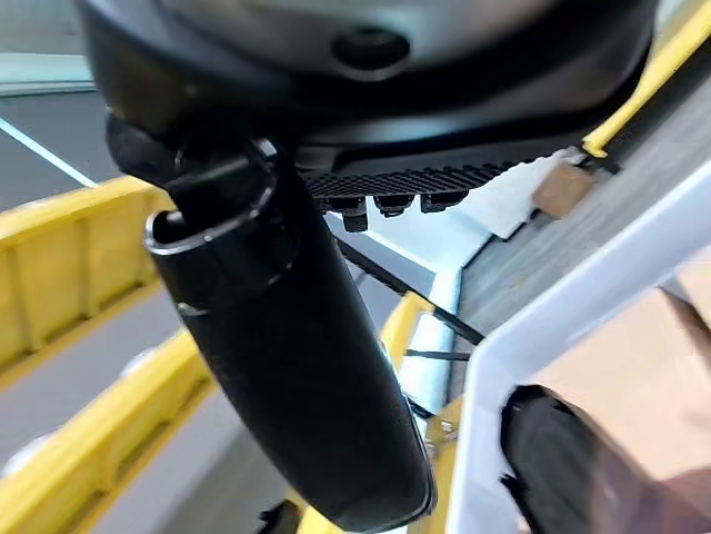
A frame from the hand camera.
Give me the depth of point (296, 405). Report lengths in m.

0.07 m.

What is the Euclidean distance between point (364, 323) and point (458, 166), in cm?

4 cm.

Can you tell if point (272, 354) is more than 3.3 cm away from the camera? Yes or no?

Yes.

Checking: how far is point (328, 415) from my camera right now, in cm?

7 cm.

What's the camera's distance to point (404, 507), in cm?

9 cm.

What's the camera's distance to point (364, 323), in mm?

75 mm.

